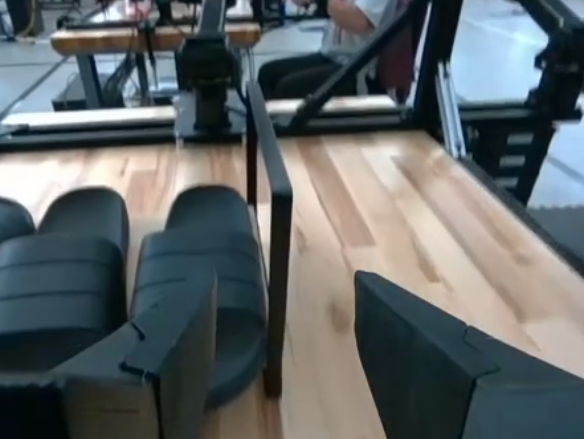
the spot at <446, 198> distance to camera: 591 mm.
the spot at <32, 173> distance to camera: 620 mm.
nearer of the spot at <575, 134> and the spot at <118, 88>: The spot at <118, 88>.
less depth (the slides at <53, 287> vs the spot at <358, 143>): The slides at <53, 287>.
